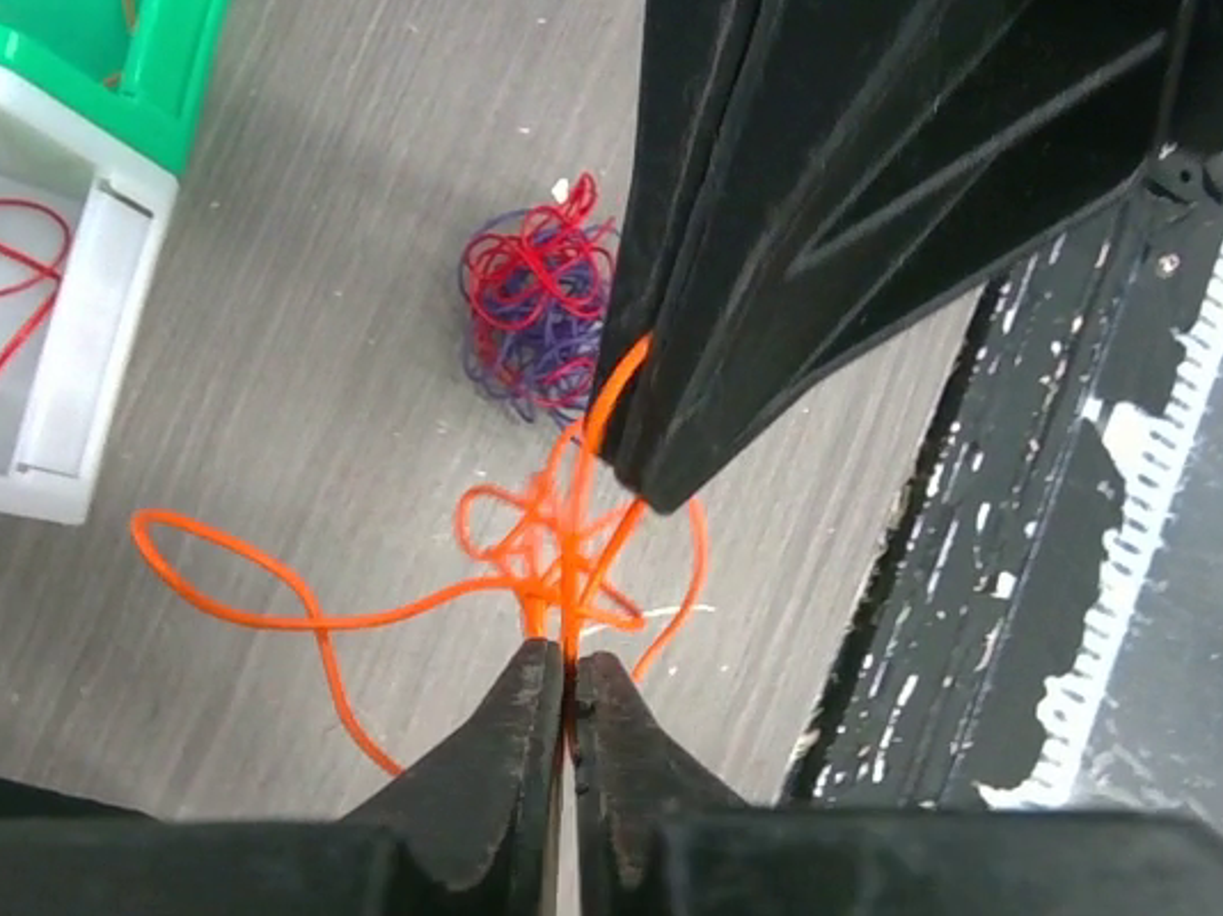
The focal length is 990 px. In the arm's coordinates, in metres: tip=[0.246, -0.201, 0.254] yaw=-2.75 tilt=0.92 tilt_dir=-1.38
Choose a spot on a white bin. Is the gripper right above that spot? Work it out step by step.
White bin: at (79, 328)
Where the gripper would land: (412, 601)
Offset right in the picture ≈ -0.110 m
Offset up in the picture ≈ 0.088 m
Picture right, in the arm's axes = (cos(yaw), sin(yaw)) = (cos(-2.75), sin(-2.75)) = (-0.924, -0.382)
Picture up, in the arm's axes = (-sin(yaw), cos(yaw)) = (0.382, -0.924)
Move = offset right × picture right + offset up × picture up = -0.110 × (-0.924, -0.382) + 0.088 × (0.382, -0.924) = (0.135, -0.039) m
New position = tip + move = (0.246, -0.201) + (0.135, -0.039) = (0.381, -0.240) m
Length of the move = √(0.135² + (-0.039)²) = 0.141 m
Lined up (within 0.02 m)? 0.141 ≥ 0.02, so no
